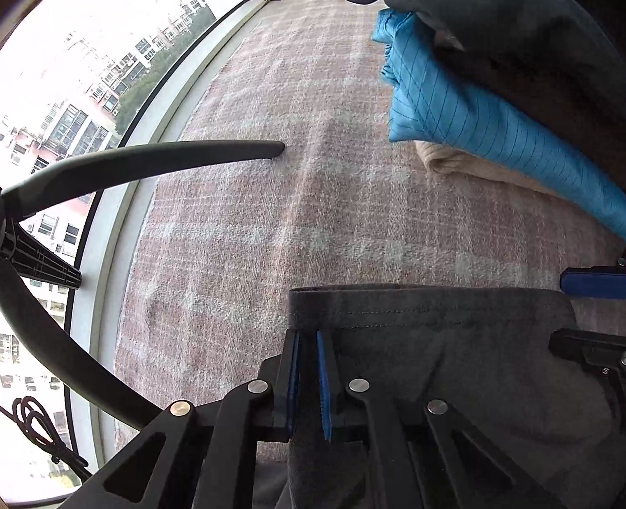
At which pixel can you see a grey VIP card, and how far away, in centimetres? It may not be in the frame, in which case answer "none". none
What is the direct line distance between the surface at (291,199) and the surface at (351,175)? 5 centimeters
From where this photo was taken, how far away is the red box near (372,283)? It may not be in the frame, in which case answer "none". none
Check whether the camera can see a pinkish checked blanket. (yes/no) yes
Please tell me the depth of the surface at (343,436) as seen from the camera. 6 centimeters
